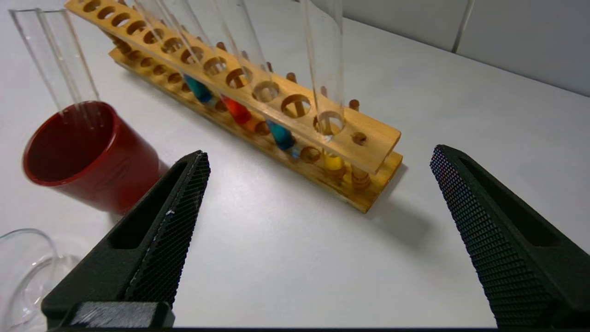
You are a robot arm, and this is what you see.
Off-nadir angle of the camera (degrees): 30
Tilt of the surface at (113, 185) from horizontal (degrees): 86
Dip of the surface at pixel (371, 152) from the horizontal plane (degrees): 4
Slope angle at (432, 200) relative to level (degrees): 0
